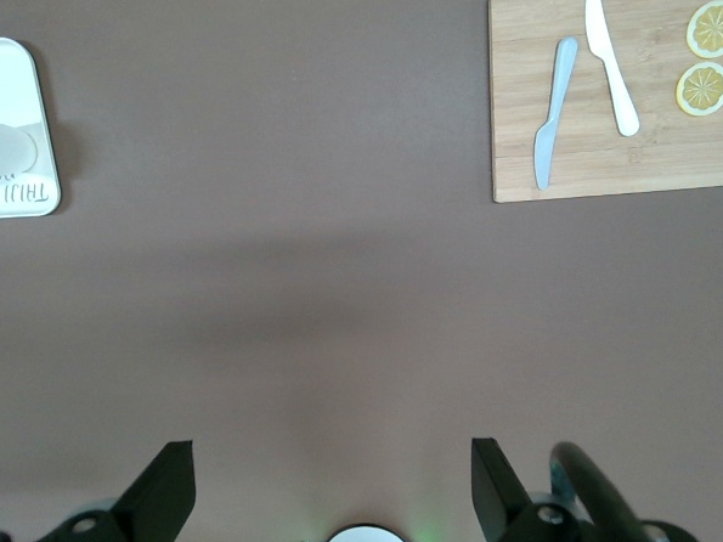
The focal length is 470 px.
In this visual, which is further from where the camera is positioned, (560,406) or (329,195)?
(560,406)

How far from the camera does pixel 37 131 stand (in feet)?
1.994

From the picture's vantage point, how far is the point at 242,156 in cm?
60.5

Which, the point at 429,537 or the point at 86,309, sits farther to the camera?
the point at 429,537

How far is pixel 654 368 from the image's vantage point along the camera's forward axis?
2.081 feet

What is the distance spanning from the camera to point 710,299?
609 millimetres

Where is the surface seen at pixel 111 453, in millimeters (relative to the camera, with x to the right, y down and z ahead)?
(-383, 280, 713)

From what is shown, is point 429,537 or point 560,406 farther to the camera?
point 429,537

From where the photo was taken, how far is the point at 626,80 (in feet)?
1.794

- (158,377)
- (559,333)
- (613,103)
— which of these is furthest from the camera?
(158,377)

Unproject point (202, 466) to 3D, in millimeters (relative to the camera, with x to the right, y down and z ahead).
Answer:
(-242, 296, 708)

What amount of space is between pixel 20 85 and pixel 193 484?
26.02 inches

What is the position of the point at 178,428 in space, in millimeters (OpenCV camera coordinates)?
(-274, 235, 696)

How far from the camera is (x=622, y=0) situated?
1.740 ft

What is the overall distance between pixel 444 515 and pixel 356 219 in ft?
1.528

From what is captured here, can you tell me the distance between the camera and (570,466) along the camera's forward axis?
4.60 inches

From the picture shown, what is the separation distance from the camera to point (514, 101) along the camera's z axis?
561mm

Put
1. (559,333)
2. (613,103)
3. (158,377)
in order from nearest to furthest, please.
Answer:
(613,103), (559,333), (158,377)

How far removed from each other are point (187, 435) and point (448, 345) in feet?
1.344

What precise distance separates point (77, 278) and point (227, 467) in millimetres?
350

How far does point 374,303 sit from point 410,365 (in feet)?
0.334

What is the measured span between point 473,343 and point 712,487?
1.363 ft

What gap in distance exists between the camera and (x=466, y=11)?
1.814ft
